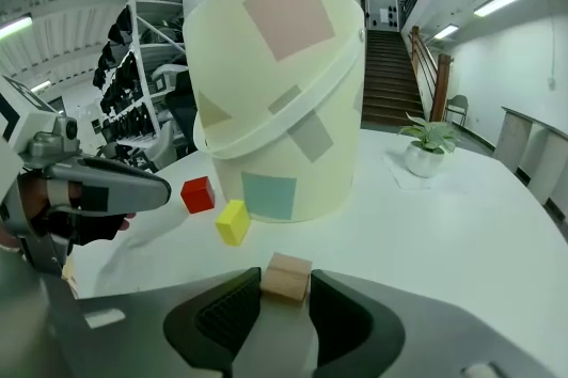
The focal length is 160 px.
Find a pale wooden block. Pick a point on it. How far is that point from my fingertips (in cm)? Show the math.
Where the fingertips would meet: pixel (279, 268), depth ≈ 10.7 cm
Pale wooden block: pixel (287, 277), depth ≈ 9.9 cm
Ahead = object depth − fingertip depth = 9.9 − 10.7 = -0.8 cm
Right of the fingertips ≈ 0.6 cm
Down from the fingertips ≈ 0.3 cm
Distance = √(ahead² + right² + down²) = √((-0.8)² + 0.6² + 0.3²) = 1.0 cm
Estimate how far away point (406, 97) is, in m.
2.27
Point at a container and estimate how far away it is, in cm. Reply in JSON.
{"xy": [273, 99], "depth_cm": 9.0}
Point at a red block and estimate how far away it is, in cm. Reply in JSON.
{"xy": [196, 194], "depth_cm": 16.2}
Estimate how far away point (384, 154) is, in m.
0.26
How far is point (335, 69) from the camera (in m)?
0.09
